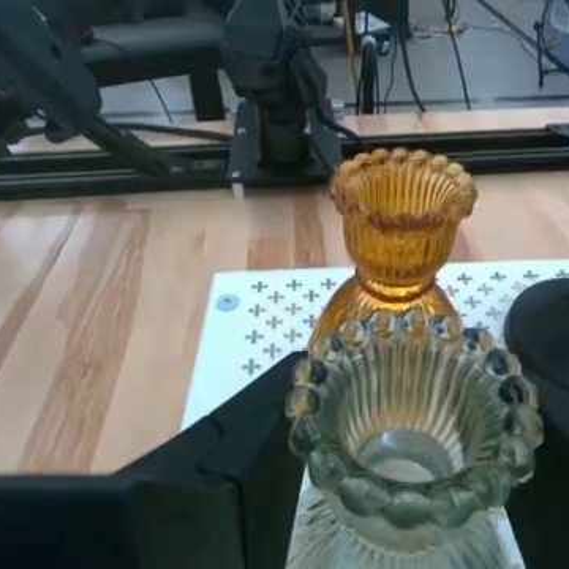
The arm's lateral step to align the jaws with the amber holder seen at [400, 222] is 0.3 centimeters to the right.
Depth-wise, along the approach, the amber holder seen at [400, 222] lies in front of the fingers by 3.2 centimeters.
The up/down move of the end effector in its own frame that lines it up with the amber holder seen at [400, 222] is 2.6 centimeters up.
